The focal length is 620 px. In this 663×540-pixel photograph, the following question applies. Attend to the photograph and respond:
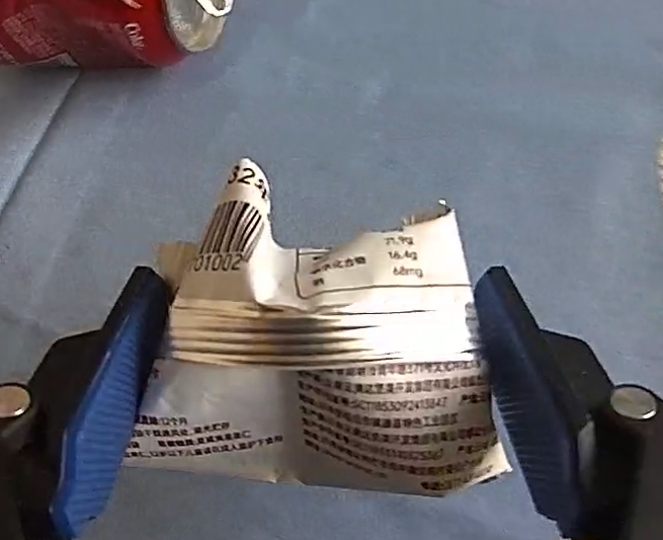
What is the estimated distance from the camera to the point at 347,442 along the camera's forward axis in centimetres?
10.1

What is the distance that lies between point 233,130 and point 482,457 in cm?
15.1

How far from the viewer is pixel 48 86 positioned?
0.239 metres

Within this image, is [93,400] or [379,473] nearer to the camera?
[93,400]

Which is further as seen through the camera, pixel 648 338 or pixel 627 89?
pixel 627 89

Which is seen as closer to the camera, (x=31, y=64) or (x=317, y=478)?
(x=317, y=478)

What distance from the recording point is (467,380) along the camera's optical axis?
0.324 ft

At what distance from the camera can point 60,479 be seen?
68mm

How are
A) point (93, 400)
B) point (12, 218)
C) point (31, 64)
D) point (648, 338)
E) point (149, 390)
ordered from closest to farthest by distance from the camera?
1. point (93, 400)
2. point (149, 390)
3. point (648, 338)
4. point (12, 218)
5. point (31, 64)

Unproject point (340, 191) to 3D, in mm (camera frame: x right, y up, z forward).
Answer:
(3, 25, 196)

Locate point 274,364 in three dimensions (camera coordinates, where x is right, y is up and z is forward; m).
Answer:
(-0.009, -0.015, 0.098)

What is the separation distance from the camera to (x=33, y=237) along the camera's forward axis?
0.206 m

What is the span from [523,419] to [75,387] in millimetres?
64

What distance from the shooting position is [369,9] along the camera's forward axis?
0.229 meters

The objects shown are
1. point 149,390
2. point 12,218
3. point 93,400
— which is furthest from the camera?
point 12,218

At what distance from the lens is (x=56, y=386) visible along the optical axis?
81mm

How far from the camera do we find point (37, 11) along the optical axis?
193 mm

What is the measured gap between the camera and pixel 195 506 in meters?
0.160

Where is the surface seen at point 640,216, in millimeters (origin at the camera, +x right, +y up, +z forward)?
(95, 12, 175)

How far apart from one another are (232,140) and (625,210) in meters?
0.133

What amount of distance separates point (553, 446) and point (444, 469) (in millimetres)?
27

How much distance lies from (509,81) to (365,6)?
0.068m

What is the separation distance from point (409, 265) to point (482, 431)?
31mm
